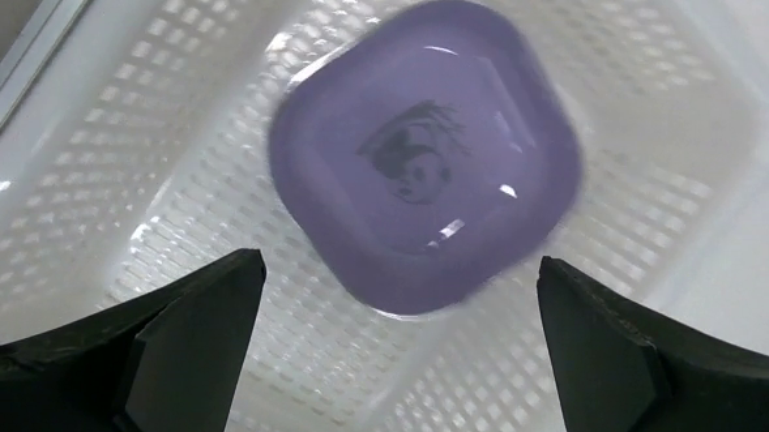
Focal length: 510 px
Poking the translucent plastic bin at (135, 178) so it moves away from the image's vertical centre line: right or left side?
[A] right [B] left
[A] right
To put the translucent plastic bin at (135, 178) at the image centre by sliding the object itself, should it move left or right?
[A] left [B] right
[B] right
